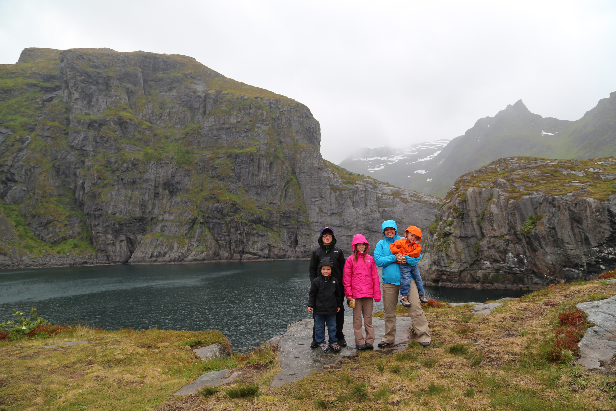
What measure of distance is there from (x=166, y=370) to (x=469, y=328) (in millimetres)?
11619

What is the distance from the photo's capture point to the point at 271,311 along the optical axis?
36.2 metres

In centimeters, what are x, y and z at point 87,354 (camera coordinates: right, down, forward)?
(-1028, 692, 1262)

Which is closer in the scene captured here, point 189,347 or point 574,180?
point 189,347

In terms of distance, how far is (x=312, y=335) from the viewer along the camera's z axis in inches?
496

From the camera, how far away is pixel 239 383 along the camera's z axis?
23.8ft

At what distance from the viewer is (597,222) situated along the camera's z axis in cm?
3772

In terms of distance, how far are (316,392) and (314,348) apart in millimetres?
3586

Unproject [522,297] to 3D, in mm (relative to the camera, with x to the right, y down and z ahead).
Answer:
(11411, 4910, 14406)

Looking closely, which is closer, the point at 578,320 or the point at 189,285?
the point at 578,320

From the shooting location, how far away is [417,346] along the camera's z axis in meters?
8.82

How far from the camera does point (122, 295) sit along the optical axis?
48.0 m

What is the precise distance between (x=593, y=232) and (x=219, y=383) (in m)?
52.4

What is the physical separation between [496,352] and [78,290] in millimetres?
69382

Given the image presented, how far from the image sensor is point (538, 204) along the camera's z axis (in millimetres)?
43750

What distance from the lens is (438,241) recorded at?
181 feet

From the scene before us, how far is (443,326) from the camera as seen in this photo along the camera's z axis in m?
11.0

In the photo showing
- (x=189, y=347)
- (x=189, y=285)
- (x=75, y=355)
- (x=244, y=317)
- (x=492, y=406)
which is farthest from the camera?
(x=189, y=285)

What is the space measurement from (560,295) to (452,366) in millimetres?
9079

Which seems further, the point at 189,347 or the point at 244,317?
the point at 244,317

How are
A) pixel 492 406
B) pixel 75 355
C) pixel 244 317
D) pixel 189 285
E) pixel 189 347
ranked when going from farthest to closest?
pixel 189 285
pixel 244 317
pixel 189 347
pixel 75 355
pixel 492 406

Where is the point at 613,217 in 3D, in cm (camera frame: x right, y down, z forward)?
(4135, 165, 3666)

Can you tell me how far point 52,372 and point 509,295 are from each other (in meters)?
51.2
